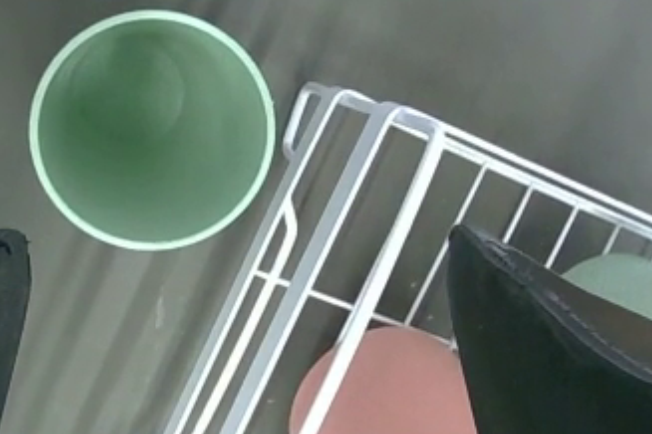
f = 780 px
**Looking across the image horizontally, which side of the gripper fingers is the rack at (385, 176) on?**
right

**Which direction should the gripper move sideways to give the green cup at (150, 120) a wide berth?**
right

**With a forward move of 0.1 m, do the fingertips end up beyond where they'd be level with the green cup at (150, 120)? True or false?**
false

